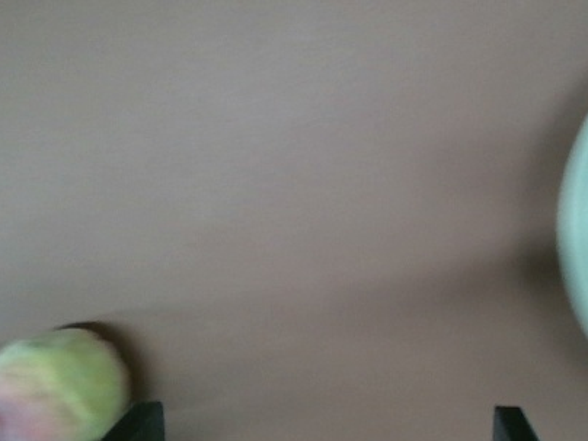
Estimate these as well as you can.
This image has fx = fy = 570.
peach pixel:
x=48, y=392
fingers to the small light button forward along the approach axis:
No small light button in view
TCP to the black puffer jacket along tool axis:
Not in the image
